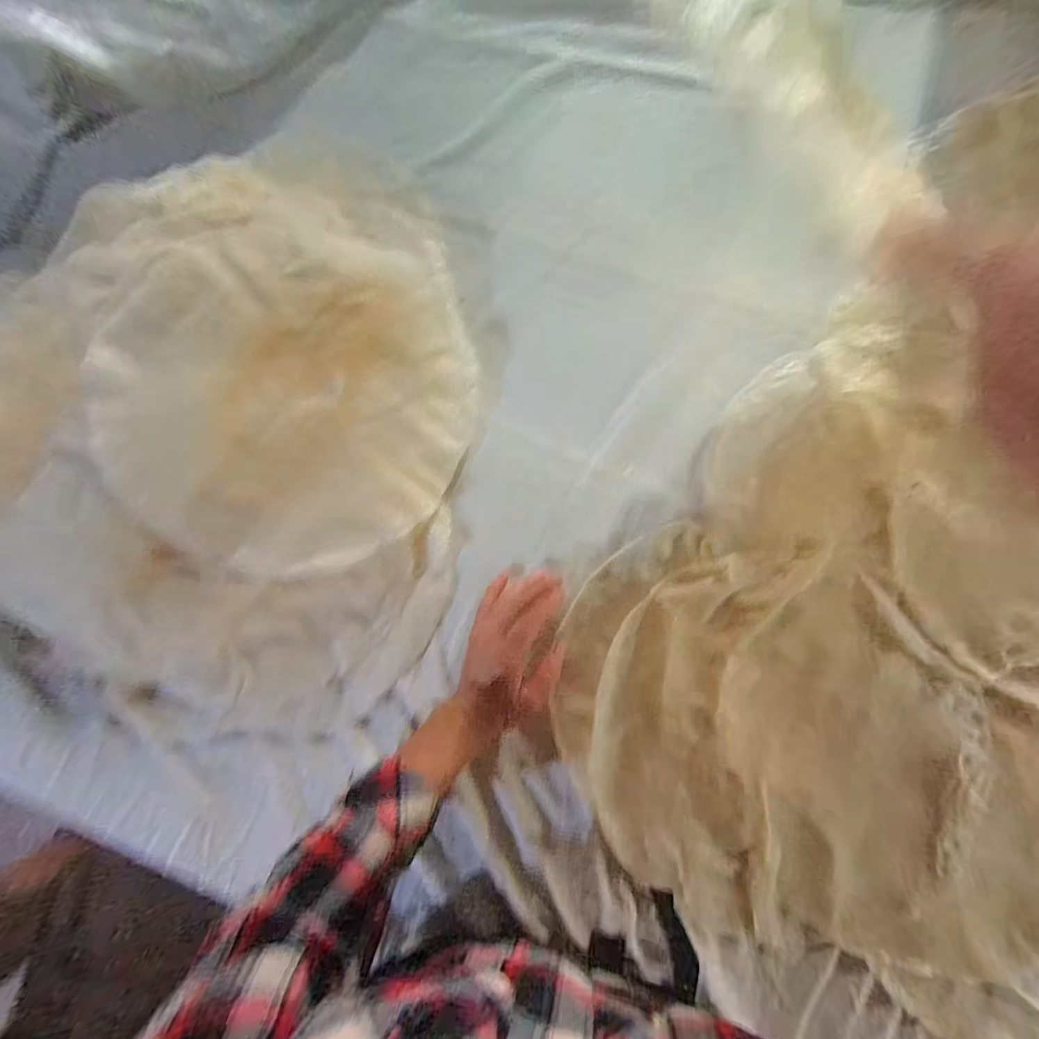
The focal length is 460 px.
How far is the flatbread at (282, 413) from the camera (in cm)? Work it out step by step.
Edges: (83, 368), (479, 368)
Actual size ≈ 38.2 cm
Apparent size = 479 - 83 = 396 px
Depth = focal length · actual size / apparent size = 460 · 38.2 / 396 = 44.4 cm
